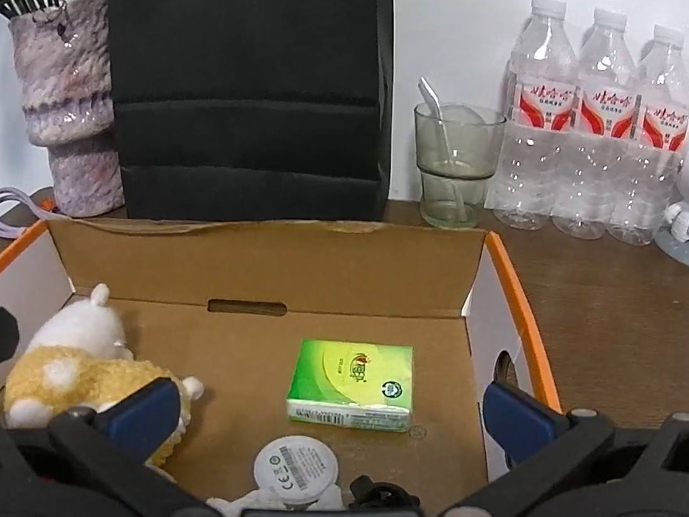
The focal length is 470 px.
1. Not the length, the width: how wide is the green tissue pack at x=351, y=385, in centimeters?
Around 6.6 centimeters
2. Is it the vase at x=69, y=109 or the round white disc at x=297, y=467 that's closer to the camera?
The round white disc
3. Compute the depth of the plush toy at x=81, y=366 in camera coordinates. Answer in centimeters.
Around 20.8 centimeters
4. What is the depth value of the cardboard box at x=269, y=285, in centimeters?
Around 32.2 centimeters
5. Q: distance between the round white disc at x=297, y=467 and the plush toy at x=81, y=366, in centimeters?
Around 12.0 centimeters
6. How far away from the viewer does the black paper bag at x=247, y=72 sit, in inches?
Around 14.0 inches
